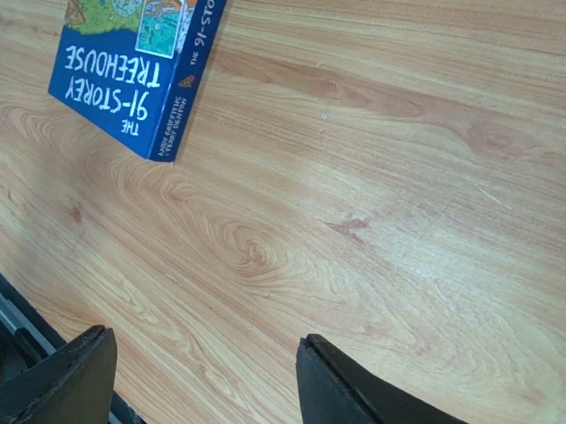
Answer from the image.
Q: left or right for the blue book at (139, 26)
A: left
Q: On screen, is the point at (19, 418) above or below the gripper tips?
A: below
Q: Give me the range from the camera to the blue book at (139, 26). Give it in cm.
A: 34.0 centimetres
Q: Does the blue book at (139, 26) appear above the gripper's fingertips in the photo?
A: yes
